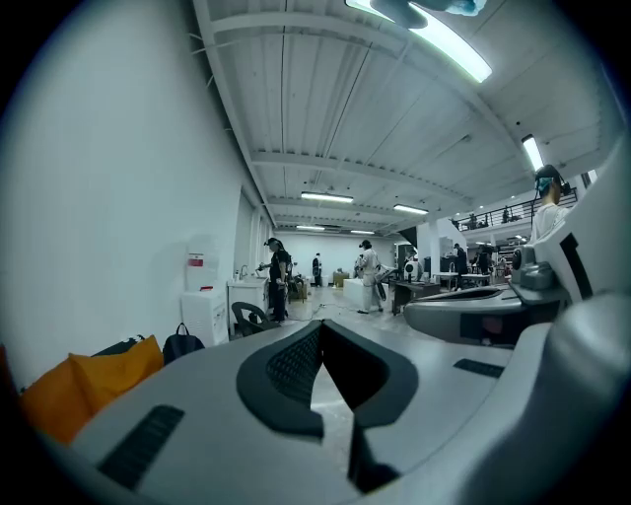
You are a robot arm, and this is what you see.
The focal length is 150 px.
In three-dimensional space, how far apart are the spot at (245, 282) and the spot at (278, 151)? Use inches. 85.7 in
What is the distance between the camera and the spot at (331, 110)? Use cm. 144.6 cm
